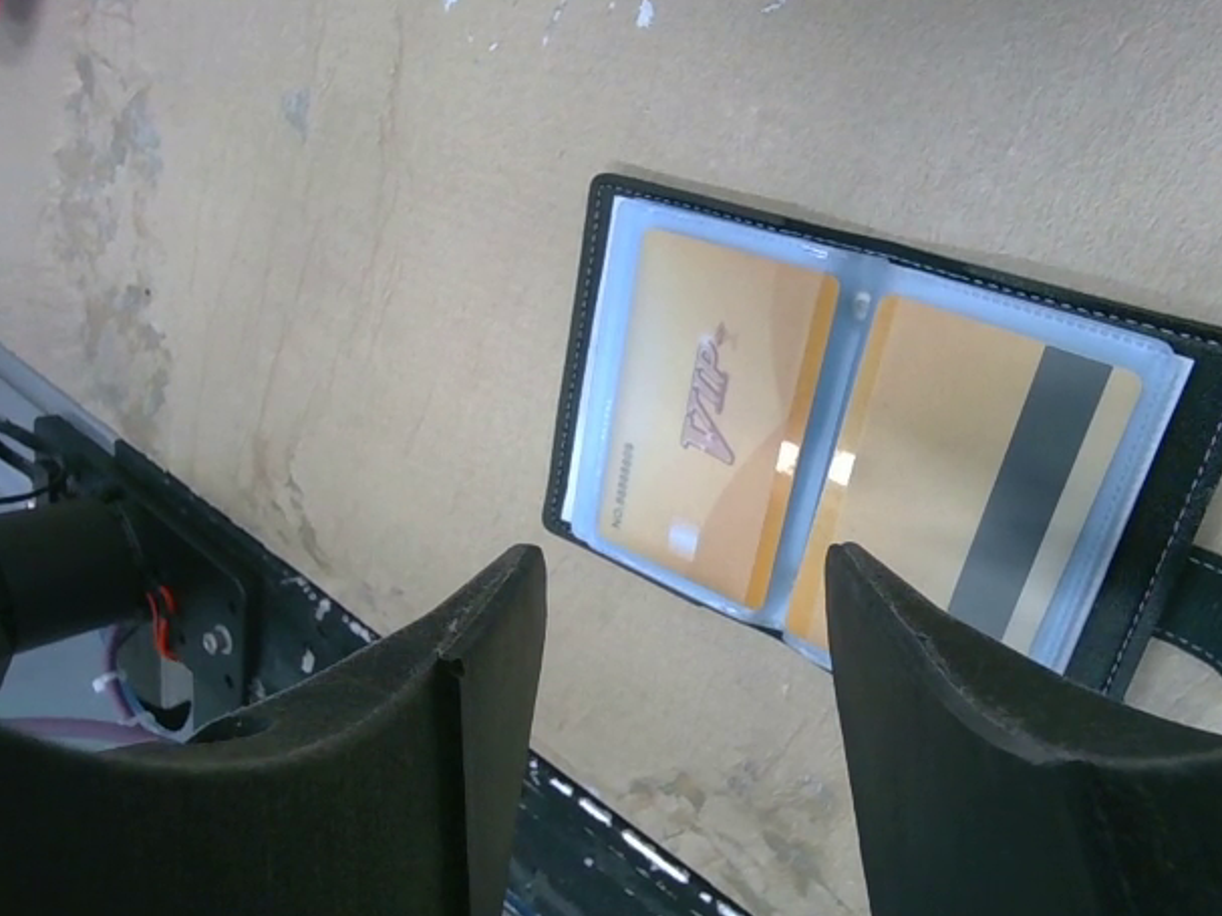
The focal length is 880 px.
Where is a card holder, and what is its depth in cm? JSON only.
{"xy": [929, 361], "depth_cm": 18.5}
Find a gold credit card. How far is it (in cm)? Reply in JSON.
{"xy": [731, 311], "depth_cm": 20.8}
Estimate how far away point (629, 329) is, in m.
0.226
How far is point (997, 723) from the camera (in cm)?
7.4
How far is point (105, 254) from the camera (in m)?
0.400
